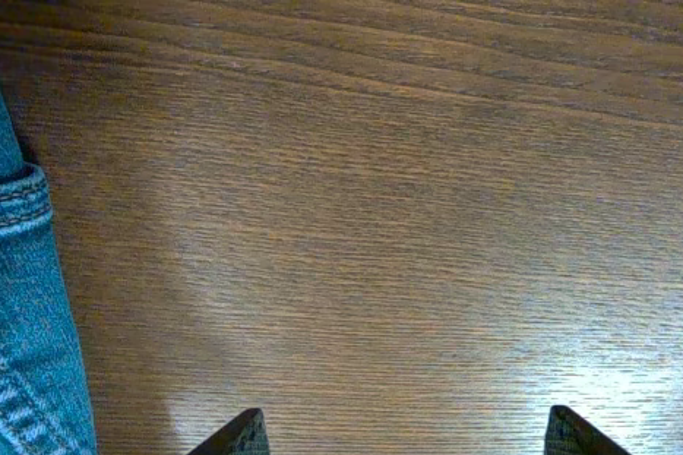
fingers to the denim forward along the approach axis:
3.5 cm.
